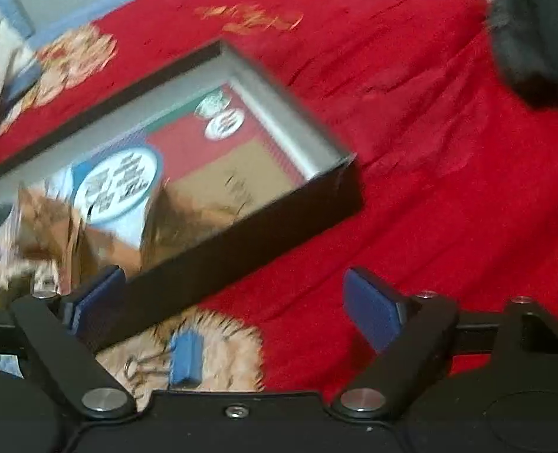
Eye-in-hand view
Q: From where the camera sits, does the spot at pixel (512,89) lie nearer than the spot at pixel (87,172)?
A: yes
Q: From where the camera sits, does the spot at pixel (412,130) lie nearer than the spot at pixel (248,44)?
A: yes
Q: How far off is the spot at pixel (460,252) from whoever took this picture?
A: 19.8 cm
Q: does the spot at pixel (537,155) exceed 50 cm in distance from the camera
A: no
Q: distance camera the spot at pixel (104,351)
A: 22.1 cm
Q: What distance is there between the spot at pixel (87,172) and the spot at pixel (512,89)?
A: 33.1 cm
Q: Tell me the distance between the spot at pixel (537,155) and the spot at pixel (104,351).
A: 26.4 cm
